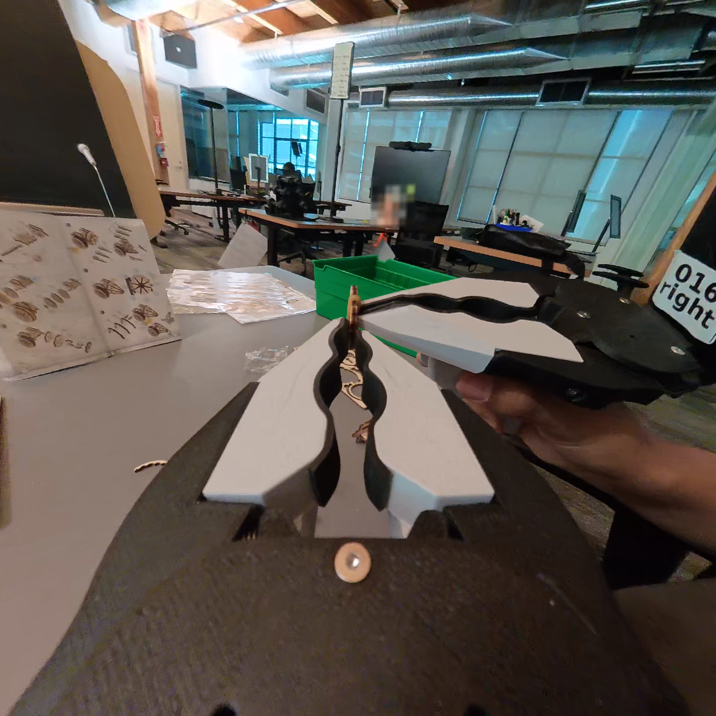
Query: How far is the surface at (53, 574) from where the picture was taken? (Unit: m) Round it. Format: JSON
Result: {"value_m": 0.18}
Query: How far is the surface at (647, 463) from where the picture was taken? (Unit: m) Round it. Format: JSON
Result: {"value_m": 0.16}
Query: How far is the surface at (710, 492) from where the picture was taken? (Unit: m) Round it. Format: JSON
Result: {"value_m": 0.16}
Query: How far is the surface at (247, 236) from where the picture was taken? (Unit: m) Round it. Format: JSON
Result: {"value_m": 2.63}
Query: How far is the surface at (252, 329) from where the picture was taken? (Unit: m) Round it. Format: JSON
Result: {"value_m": 0.50}
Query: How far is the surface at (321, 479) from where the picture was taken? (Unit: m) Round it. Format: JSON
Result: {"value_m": 0.07}
